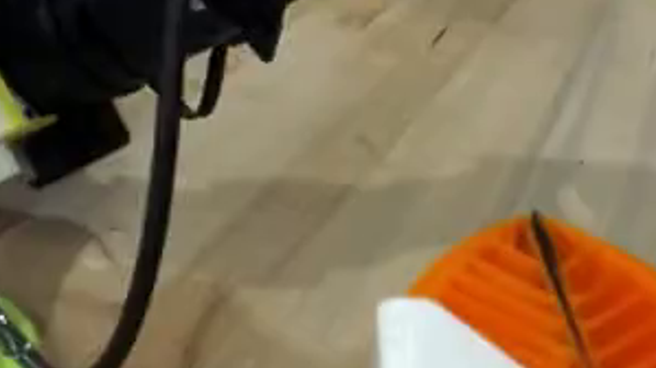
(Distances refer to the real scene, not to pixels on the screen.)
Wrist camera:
straight-line distance the point at <253, 202> to the point at <492, 143>	18.5 cm
the point at <619, 53> range from camera	71.0 cm
real distance the point at <602, 309> to the point at <108, 200>	36.9 cm
the point at <253, 202>/the point at <602, 309> farther from lens	The point at <253, 202>
3D dist the point at <619, 53> to the point at <117, 349>	57.4 cm
lens-to-point at <108, 200> distance	44.9 cm
camera depth of the point at <117, 349>	27.6 cm
